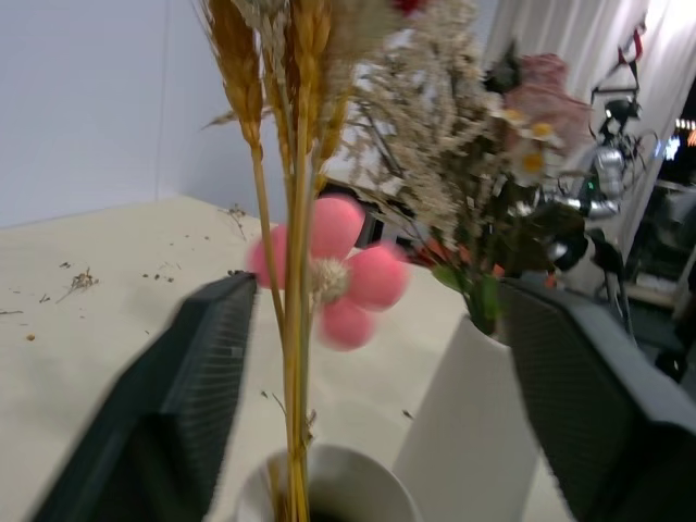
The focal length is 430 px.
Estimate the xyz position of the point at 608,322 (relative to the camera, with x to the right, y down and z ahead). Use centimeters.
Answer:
(4.5, 1.0, 7.3)

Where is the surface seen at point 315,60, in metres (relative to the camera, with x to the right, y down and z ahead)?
(-0.008, -0.052, 0.110)

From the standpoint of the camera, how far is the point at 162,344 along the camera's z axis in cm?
6.9

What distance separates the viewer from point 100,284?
1.614ft

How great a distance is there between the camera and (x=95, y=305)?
452mm

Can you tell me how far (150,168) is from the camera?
31.72 inches

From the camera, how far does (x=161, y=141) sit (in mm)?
803

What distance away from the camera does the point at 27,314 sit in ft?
1.361

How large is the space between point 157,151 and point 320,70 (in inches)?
31.27

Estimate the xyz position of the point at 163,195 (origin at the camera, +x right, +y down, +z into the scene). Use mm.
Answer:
(-369, -135, 856)

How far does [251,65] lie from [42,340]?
38.8cm

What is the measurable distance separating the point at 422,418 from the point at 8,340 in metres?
0.369

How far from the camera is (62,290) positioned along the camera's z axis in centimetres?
46.5

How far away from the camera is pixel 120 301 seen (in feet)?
1.533

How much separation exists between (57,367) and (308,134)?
361 mm

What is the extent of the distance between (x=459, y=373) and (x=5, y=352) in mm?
378

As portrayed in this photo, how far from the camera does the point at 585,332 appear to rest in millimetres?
71
